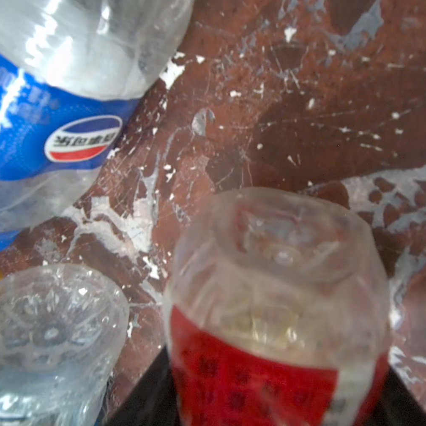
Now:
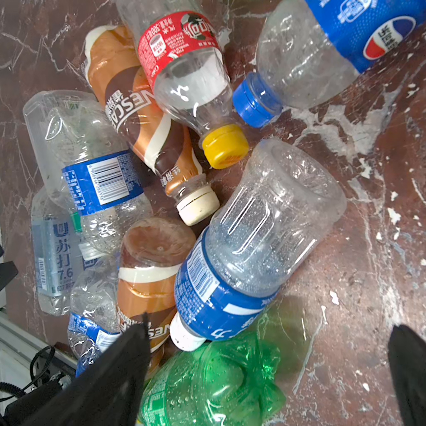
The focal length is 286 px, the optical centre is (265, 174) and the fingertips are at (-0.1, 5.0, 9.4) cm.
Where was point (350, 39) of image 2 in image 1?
[9, 165]
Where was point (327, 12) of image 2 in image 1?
out of view
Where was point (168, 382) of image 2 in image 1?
out of view
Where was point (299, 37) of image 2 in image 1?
out of view
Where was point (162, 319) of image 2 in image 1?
out of view
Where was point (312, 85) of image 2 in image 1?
[10, 214]
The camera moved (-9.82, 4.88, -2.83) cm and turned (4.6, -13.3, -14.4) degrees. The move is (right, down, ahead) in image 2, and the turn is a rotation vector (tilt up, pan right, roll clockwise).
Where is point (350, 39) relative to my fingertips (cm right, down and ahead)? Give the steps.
Match in image 1: (9, 165)
Lens distortion: small
Without the rotation = (9, 165) rotated by (-4.6, 13.3, 14.4) degrees = (116, 141)
Shift in x = 116 - 350 = -234 px
Pixels from centre = 116 - 265 = -149 px
Depth = (focal length × move right - pixels from centre × move ahead) / shift = (286 × (-9.82) - (-149) × (-2.83)) / (-234) = (-2808.52 - 421.67) / (-234) = -3230.19 / (-234) = 13.8 cm
Right of the camera ≈ 4.1 cm
Down from the camera ≈ -6.1 cm
Offset = (right, down, depth) - fingertips = (4.1, -6.1, 13.8) - (-0.1, 5.0, 9.4) = (4.2, -11.1, 4.4) cm
Is that point where the fingertips would close? no
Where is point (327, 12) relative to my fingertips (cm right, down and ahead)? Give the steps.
Match in image 1: out of view, so can't triangulate
Depth ≈ 13.5 cm
Right of the camera ≈ 2.9 cm
Down from the camera ≈ -7.2 cm
Offset = (right, down, depth) - fingertips = (2.9, -7.2, 13.5) - (-0.1, 5.0, 9.4) = (3.0, -12.2, 4.1) cm
Is that point where the fingertips would close? no
